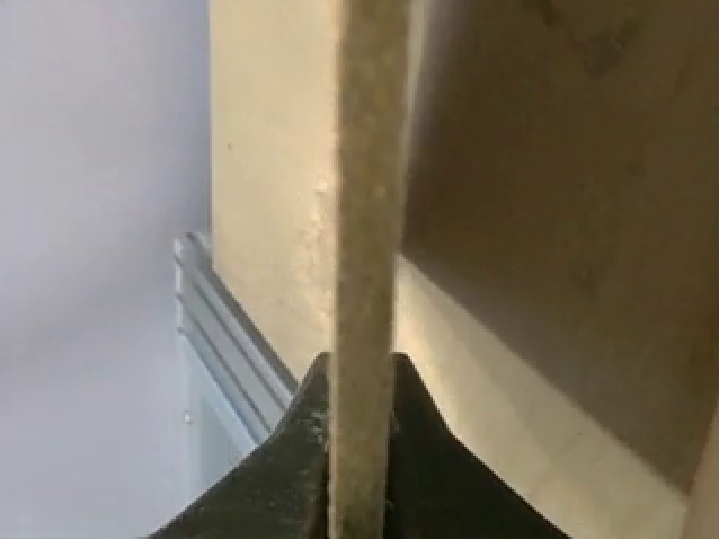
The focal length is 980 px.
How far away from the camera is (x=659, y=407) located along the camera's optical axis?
0.28 meters

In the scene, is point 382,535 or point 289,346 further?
point 289,346

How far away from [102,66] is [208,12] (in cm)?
7.4

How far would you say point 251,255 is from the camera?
0.57 meters

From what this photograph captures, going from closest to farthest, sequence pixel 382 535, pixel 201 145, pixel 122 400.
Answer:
pixel 382 535, pixel 201 145, pixel 122 400

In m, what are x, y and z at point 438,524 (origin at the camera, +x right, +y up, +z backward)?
(0.007, -0.021, -0.082)

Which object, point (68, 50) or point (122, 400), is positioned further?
point (122, 400)

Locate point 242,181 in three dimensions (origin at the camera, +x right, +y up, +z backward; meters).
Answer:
(-0.067, 0.050, -0.562)

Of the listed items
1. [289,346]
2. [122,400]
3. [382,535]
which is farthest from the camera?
[122,400]

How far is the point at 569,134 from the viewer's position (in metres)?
0.30

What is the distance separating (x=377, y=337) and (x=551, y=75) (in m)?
0.24

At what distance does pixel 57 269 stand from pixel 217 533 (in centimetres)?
60.2

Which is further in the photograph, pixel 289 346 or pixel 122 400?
pixel 122 400

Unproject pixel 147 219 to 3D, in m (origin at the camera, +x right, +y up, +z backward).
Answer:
(-0.143, 0.034, -0.665)

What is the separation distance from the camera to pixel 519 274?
335 millimetres

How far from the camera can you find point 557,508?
342 mm

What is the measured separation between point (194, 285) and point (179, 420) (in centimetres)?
14.0

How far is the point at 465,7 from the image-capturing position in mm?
332

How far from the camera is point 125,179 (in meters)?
0.64

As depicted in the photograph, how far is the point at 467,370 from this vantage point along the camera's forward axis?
0.38 m

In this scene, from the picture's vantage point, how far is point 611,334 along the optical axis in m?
0.30

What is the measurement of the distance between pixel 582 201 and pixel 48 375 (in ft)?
1.61

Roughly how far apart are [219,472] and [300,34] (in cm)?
37.0
